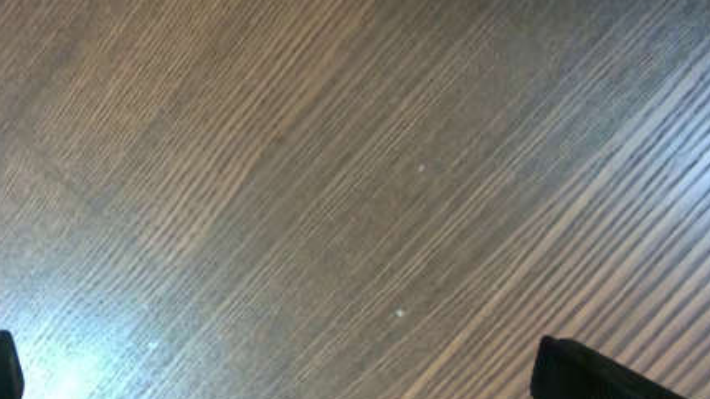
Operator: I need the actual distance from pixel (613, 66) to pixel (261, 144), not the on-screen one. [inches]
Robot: Estimated: 6.1 inches.
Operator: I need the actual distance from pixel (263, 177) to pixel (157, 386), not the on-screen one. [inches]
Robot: Estimated: 4.6 inches.
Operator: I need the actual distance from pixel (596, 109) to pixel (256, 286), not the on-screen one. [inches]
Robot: Estimated: 6.7 inches.
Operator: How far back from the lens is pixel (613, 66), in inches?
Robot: I'd say 9.4 inches.
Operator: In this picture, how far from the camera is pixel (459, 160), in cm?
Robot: Roughly 24.4 centimeters.
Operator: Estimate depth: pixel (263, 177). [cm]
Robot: Pixel (263, 177) sits about 24.4 centimeters away.
